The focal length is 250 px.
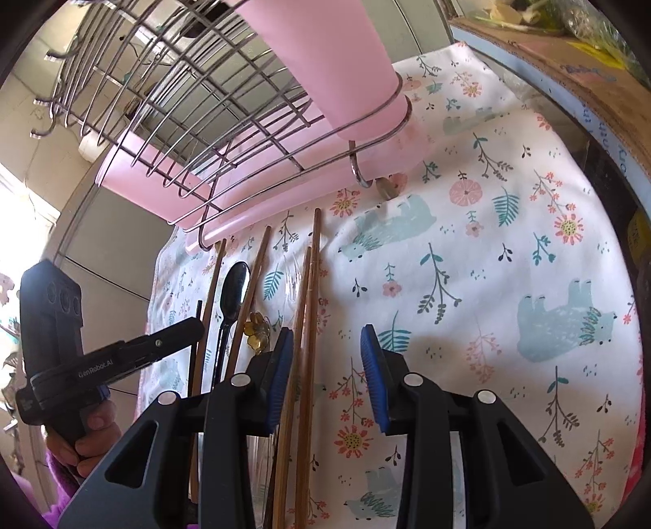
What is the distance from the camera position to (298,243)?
0.652 feet

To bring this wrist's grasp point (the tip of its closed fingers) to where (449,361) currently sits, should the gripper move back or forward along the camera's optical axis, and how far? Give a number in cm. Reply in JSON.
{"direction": "back", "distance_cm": 1.8}

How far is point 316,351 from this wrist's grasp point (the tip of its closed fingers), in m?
0.03

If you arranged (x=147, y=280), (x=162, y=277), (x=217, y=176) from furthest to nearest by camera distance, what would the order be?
(x=147, y=280) → (x=162, y=277) → (x=217, y=176)

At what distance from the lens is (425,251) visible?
0.14 m

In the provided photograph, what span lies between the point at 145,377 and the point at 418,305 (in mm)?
352

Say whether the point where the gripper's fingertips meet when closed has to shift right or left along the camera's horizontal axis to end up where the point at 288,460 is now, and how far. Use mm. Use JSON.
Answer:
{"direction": "left", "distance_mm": 24}

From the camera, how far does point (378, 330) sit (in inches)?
5.53

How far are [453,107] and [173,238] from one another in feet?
1.38

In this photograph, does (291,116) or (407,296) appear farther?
(291,116)

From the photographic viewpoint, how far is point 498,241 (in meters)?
0.12

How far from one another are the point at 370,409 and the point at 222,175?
0.874 feet

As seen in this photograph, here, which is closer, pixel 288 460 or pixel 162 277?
pixel 288 460

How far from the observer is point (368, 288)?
0.15 m

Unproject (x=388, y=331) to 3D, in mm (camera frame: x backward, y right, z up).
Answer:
(-137, 35, -36)

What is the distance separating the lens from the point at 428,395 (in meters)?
0.07

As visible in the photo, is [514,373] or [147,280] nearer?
[514,373]

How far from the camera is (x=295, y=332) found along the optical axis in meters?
0.16

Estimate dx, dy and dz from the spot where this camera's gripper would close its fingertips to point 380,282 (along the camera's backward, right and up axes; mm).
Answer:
(-20, 31, 28)

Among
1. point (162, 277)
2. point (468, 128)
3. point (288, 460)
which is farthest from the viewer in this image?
point (162, 277)

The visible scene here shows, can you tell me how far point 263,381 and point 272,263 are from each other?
5.29 inches

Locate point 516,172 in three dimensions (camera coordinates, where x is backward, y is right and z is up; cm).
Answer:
(-12.4, 12.8, 6.4)

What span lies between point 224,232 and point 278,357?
163mm

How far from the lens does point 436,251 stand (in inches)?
5.33

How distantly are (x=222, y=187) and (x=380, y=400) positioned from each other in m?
0.25

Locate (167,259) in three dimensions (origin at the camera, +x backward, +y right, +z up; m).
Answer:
(-0.316, -0.234, 0.013)

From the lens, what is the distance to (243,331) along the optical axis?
18.3cm
